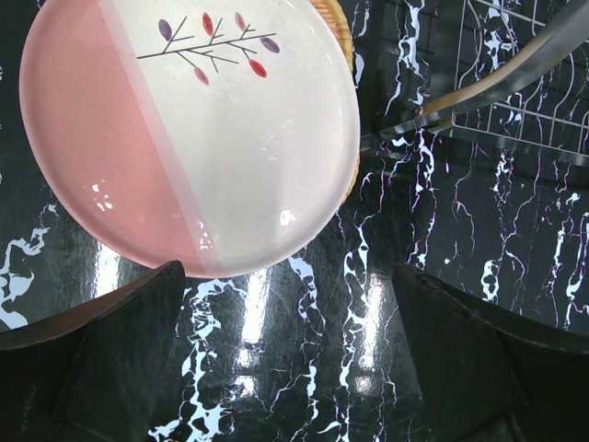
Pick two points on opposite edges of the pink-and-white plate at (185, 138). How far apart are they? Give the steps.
Actual size: about 20.4 cm
Edge pixels: (28, 139), (359, 139)
Size in pixels = 359 - 28 = 331 px
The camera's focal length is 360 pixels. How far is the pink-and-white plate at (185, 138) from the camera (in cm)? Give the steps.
Depth = focal length * actual size / size in pixels = 360 * 20.4 / 331 = 22.2 cm
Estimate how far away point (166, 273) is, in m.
0.127
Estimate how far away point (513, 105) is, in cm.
38.1
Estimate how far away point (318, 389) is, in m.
0.334
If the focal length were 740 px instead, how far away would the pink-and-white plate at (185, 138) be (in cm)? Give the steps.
Depth = focal length * actual size / size in pixels = 740 * 20.4 / 331 = 45.6 cm
